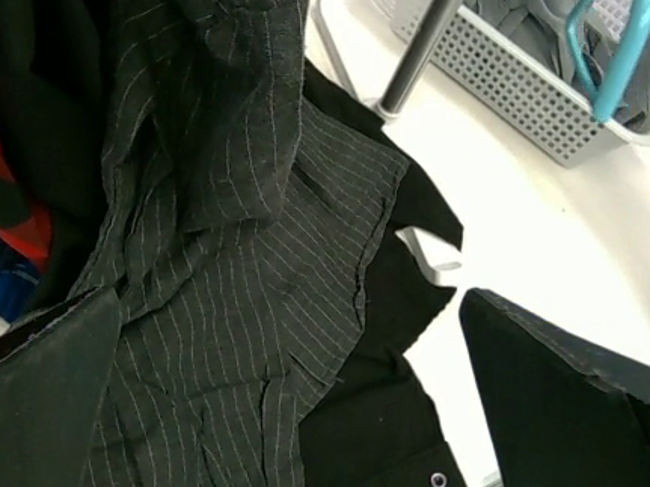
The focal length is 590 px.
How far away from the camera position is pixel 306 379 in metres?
0.46

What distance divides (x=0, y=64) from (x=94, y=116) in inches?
2.78

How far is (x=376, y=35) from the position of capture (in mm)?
696

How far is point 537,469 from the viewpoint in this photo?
0.363ft

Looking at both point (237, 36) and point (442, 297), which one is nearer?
point (237, 36)

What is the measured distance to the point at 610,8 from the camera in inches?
29.08

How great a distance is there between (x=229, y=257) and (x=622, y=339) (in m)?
0.40

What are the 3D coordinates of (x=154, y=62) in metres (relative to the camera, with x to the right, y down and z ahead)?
(-0.087, -0.093, 0.295)

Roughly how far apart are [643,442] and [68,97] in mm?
248

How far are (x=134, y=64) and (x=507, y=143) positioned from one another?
1.622 feet

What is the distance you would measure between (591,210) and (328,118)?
32.1 cm

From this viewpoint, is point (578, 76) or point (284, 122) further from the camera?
point (578, 76)

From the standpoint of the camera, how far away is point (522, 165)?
0.66m

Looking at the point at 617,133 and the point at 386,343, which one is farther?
the point at 617,133

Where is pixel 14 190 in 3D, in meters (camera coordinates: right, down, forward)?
(-0.150, -0.026, 0.277)

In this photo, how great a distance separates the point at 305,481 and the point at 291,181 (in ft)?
0.81

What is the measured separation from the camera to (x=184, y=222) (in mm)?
366

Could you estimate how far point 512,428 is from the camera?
0.12 metres

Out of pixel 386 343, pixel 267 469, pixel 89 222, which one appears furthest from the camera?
pixel 386 343

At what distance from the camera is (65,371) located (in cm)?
11.3

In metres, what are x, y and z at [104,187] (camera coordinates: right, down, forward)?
(-0.113, -0.029, 0.297)

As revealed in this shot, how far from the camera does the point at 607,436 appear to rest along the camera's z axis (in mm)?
88

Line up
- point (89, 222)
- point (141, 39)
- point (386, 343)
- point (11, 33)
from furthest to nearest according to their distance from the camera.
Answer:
point (386, 343), point (89, 222), point (141, 39), point (11, 33)
